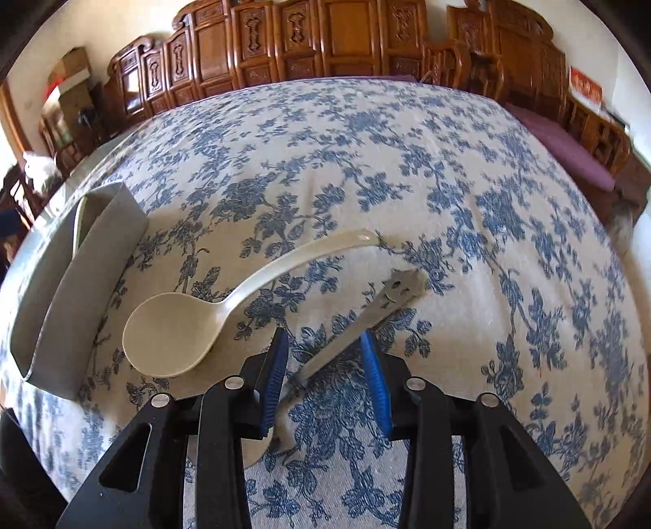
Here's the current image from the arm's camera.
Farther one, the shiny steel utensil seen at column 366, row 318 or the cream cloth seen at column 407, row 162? The cream cloth
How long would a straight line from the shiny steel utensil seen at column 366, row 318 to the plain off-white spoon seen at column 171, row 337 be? 4.5 inches
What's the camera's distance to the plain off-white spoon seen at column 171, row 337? 4.8 inches
